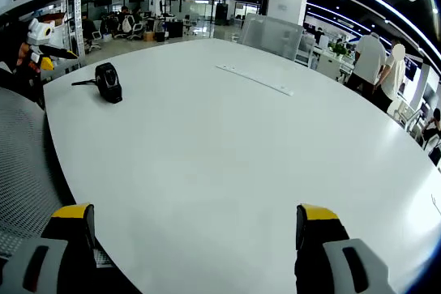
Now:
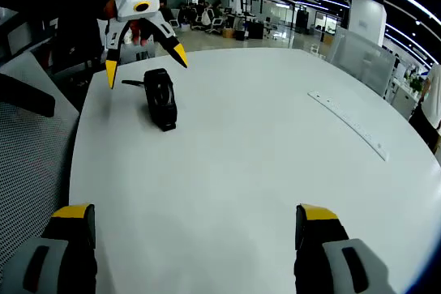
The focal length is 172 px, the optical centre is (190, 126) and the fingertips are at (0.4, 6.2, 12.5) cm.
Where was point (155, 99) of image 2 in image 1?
[106, 82]
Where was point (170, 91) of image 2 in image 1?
[116, 76]
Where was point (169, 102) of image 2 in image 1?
[116, 83]
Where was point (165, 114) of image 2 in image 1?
[114, 93]
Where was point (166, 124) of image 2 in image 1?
[116, 98]
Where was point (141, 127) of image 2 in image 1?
[98, 105]
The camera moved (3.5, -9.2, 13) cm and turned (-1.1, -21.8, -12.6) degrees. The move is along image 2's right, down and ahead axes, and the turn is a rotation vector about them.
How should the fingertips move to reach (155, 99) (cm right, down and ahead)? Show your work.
Match in image 1: (106, 82)
Lens distortion: too large to triangulate
Depth ≈ 28.9 cm
Right of the camera ≈ -6.0 cm
Down from the camera ≈ -4.8 cm
Offset = (right, down, depth) - fingertips = (-6.0, -4.8, 28.9) - (0.4, 6.2, 12.5) = (-6.4, -11.0, 16.4) cm
Between the fingers? no
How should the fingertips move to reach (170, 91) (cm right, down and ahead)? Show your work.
Match in image 1: (116, 76)
Lens distortion: too large to triangulate
Depth ≈ 28.2 cm
Right of the camera = (x - centre x) · depth / focal length = (170 - 190) · 28.2 / 172 = -3.3 cm
Down from the camera = (y - centre y) · depth / focal length = (91 - 126) · 28.2 / 172 = -5.7 cm
Offset = (right, down, depth) - fingertips = (-3.3, -5.7, 28.2) - (0.4, 6.2, 12.5) = (-3.7, -11.9, 15.7) cm
Between the fingers? no
